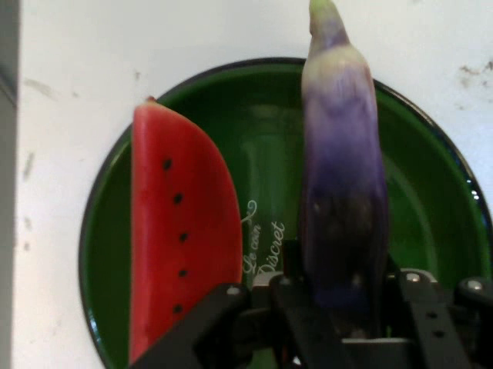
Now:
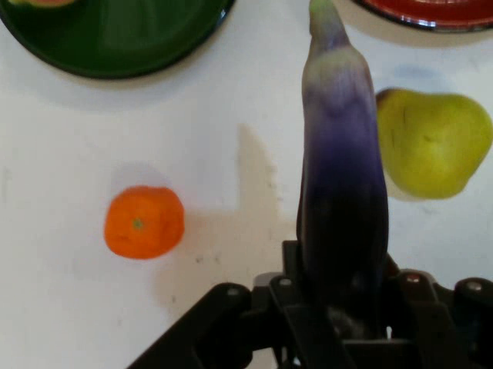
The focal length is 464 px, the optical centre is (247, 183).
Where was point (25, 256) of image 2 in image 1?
out of view
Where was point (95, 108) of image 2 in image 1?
out of view
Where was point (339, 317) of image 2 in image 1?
moved
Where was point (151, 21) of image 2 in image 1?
out of view
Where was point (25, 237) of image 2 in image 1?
out of view
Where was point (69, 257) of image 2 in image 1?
out of view
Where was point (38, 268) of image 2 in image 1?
out of view
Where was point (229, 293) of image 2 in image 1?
on the gripper
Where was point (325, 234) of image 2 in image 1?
moved
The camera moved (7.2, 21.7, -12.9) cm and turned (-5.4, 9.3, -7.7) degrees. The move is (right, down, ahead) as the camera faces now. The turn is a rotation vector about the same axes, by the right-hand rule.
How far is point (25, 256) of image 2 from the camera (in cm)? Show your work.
Same point in image 1: out of view, so can't triangulate
Depth ≈ 41.4 cm
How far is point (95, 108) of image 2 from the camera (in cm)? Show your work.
Same point in image 1: out of view, so can't triangulate
Depth ≈ 40.8 cm
